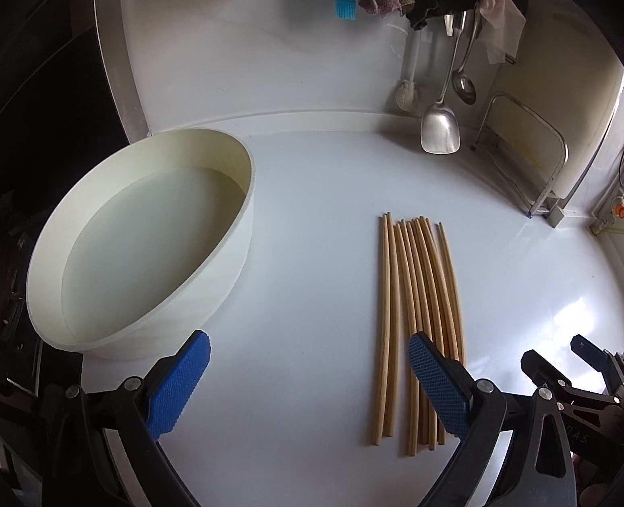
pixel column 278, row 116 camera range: 386 mm
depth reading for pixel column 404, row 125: 421 mm
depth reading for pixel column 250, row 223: 203 mm
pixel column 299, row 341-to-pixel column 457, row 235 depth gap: 81 mm
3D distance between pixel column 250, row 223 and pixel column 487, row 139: 555 mm
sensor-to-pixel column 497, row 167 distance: 365 mm
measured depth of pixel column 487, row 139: 417 mm
